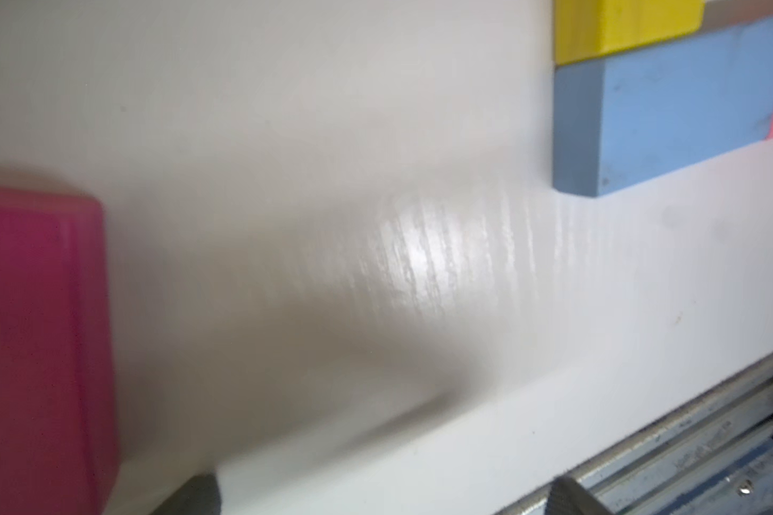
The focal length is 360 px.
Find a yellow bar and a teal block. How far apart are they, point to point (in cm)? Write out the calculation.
Yellow bar: pixel (613, 11), depth ≈ 7.2 cm
Teal block: pixel (658, 107), depth ≈ 8.2 cm
Offset in the image plane ≈ 2.2 cm
Depth offset = 8.2 − 7.2 = 1.0 cm
Straight-line distance = √(offset in the image plane² + depth offset²) = √(2.2² + 1.0²) = 2.4 cm
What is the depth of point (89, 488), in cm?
6.9
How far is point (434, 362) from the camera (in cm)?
10.5
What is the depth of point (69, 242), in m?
0.056
